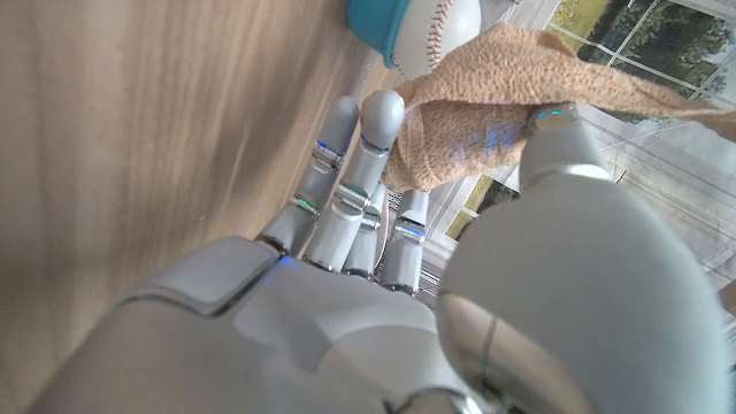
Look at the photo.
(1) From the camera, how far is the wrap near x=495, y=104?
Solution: About 0.104 m from the camera.
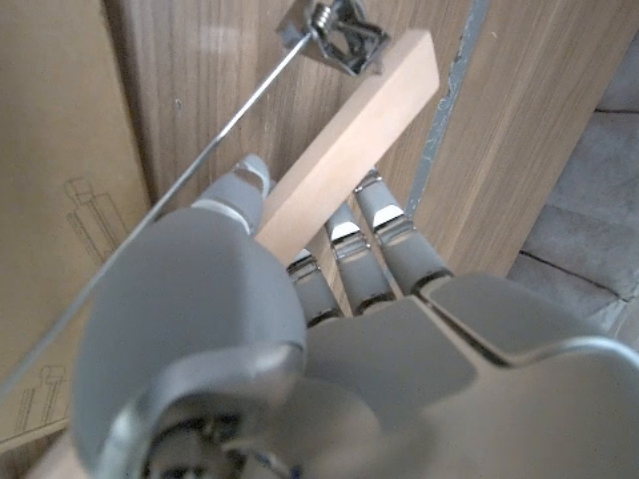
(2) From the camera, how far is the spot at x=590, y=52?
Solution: About 0.347 m from the camera.
